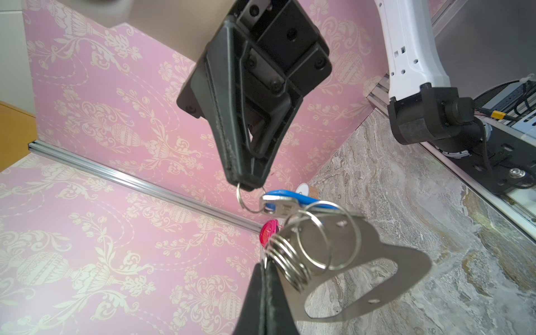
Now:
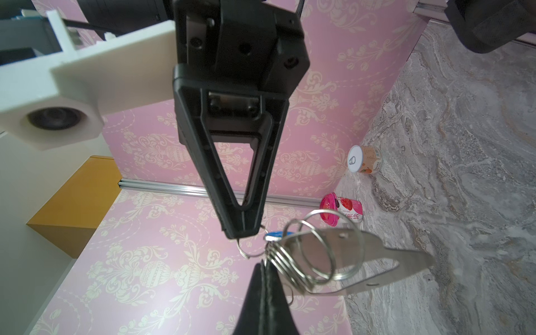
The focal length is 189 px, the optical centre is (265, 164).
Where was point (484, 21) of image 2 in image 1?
[406, 124]
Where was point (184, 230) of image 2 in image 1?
[103, 222]
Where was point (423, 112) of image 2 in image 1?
[359, 173]
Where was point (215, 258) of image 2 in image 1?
[132, 263]
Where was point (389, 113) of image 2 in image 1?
[335, 165]
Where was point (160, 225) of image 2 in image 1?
[72, 209]
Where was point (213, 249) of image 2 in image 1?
[133, 252]
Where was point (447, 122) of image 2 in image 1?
[373, 185]
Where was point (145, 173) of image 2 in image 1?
[74, 143]
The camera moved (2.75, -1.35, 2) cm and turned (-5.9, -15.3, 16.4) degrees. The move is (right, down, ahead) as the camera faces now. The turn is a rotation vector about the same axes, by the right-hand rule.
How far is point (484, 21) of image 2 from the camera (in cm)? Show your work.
Same point in image 1: (406, 124)
Lens distortion: small, but non-square pixels can throw off triangulation
Depth by eye ≈ 19.7 cm
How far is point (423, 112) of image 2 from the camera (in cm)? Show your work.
Same point in image 1: (359, 173)
Lens distortion: small
With the camera's turn undone = (359, 173) rotated by (5.9, 15.3, -16.4) degrees = (429, 113)
Disparity in x = 429 - 423 = 6 px, too small to triangulate
Depth by eye ≈ 40.7 cm
